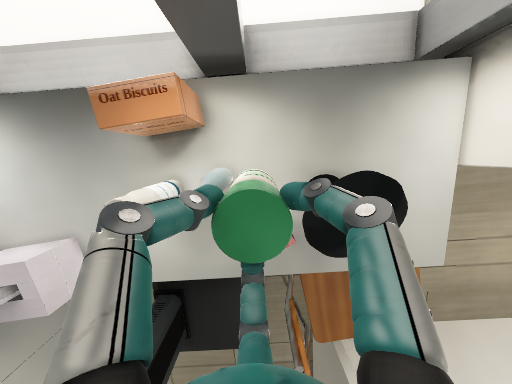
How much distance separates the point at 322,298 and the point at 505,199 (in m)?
1.23

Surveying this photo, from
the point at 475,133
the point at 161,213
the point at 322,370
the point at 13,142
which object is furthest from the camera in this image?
the point at 322,370

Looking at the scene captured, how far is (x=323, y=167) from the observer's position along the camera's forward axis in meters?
0.34

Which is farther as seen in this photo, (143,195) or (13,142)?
(13,142)

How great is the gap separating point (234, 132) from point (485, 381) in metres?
1.25

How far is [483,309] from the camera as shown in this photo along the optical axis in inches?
45.58

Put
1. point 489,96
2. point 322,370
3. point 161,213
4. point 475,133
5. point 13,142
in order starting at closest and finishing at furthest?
point 161,213, point 489,96, point 475,133, point 13,142, point 322,370

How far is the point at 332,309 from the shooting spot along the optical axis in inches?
25.28

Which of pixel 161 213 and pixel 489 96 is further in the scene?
pixel 489 96

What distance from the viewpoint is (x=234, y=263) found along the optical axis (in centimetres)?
38.3

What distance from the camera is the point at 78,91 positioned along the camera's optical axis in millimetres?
323

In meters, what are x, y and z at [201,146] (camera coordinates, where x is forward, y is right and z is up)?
(0.339, -0.098, 0.081)

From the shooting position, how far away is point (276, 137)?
33.4 centimetres

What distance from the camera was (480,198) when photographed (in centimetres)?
102.3

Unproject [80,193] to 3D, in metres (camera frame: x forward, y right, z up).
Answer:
(0.358, -0.332, -0.003)

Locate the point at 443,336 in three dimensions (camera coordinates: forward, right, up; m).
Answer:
(0.867, 0.859, -0.662)

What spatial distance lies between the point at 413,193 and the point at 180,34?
1.485ft

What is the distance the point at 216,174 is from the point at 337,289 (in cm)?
60.5

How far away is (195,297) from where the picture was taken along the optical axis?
86.6 cm

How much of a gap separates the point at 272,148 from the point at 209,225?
0.620 ft

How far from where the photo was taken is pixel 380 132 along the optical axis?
331mm

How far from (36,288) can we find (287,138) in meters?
0.48

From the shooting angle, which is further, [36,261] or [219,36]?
[36,261]
